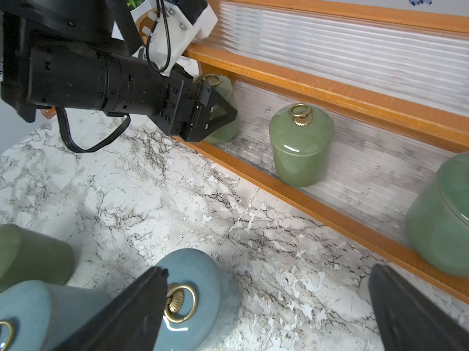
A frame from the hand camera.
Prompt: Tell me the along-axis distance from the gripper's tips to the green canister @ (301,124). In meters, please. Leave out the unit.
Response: 0.163

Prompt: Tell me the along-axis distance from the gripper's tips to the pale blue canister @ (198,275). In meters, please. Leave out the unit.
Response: 0.059

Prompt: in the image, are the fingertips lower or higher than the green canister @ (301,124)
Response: lower

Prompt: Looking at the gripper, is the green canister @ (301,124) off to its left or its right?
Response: right

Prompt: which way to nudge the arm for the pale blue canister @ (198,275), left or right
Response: left

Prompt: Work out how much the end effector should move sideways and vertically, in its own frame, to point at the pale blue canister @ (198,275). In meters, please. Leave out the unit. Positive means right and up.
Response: -0.060, -0.077

